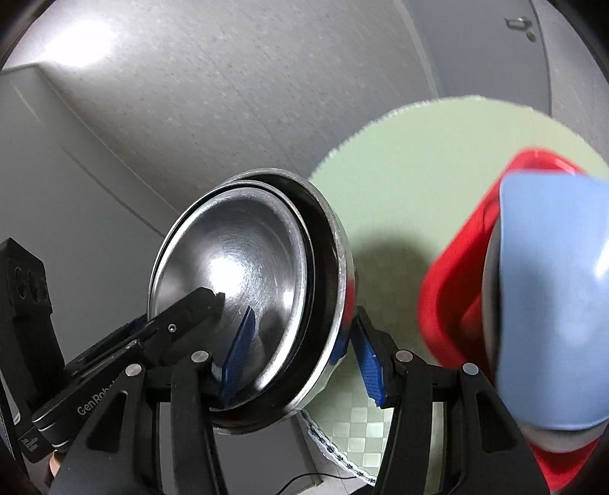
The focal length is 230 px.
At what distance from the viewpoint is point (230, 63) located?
0.859 m

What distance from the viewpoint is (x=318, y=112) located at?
3.921 ft

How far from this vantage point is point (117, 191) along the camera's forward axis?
2.858 feet

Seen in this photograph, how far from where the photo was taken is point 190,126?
1.017 meters

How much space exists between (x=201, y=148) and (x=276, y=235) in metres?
1.245

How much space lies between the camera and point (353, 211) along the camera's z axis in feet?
1.155

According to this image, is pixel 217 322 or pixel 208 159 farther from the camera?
pixel 208 159

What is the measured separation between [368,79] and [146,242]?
153.2cm

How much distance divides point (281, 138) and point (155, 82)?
0.797m

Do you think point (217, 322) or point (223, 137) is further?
point (223, 137)

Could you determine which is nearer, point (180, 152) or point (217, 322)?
point (217, 322)

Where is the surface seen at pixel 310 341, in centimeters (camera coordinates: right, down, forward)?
(0.5, 4.3, 10.5)

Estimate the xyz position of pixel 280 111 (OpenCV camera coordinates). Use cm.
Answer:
(-10.9, -76.3, 112.7)

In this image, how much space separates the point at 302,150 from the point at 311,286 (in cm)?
137.2

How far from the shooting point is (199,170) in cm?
120.3

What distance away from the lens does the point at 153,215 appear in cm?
107.7

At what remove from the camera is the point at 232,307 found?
5.87 inches
